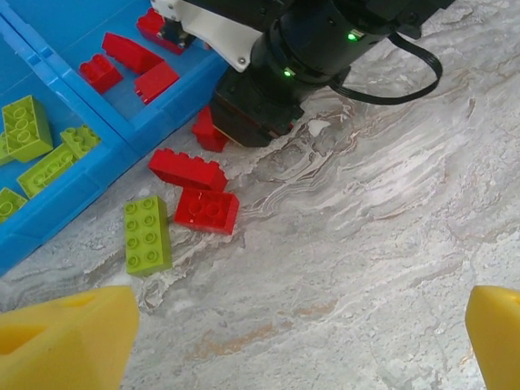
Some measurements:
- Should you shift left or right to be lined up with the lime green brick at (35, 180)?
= left
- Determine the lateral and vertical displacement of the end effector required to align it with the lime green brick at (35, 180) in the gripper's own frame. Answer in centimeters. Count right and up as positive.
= -25.4, -8.1
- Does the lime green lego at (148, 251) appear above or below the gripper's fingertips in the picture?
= above
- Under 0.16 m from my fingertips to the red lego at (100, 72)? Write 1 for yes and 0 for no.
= 0
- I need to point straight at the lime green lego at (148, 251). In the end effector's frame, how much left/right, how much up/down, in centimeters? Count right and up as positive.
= -12.4, -11.3
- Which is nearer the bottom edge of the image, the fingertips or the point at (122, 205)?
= the fingertips
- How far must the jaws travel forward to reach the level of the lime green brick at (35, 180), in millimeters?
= 231
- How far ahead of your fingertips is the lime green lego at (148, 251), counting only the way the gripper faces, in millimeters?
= 166
